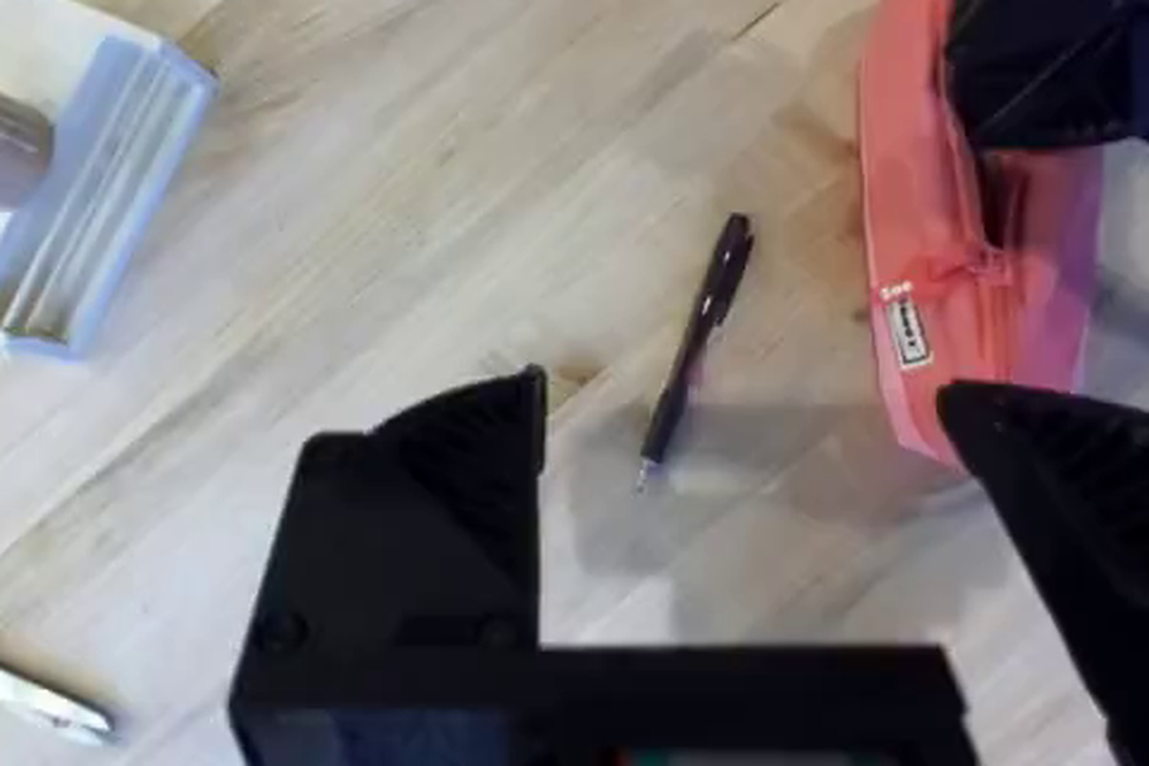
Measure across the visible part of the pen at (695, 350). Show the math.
Physical size ≈ 14.0 cm
Edge pixels: (646, 485), (745, 216)
Size in the image = sqrt((745 - 646)^2 + (485 - 216)^2) = 287 px
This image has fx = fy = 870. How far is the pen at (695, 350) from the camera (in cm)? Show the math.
Depth = focal length * physical size / size in the image = 870 * 14.0 / 287 = 42.4 cm
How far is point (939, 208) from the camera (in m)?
0.331
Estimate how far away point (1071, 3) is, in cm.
27.8
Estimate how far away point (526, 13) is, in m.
0.480
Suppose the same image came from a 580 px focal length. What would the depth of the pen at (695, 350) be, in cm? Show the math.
Depth = focal length * physical size / size in the image = 580 * 14.0 / 287 = 28.3 cm
